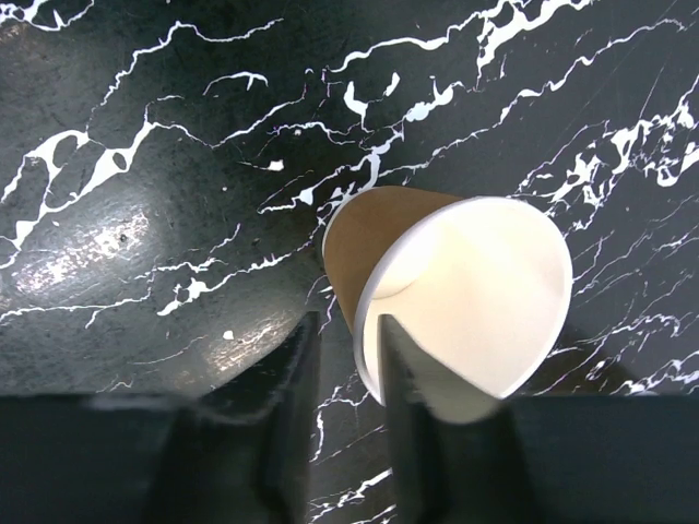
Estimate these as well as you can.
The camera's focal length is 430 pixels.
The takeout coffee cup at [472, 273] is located 7.5 cm from the end effector's fingertips.
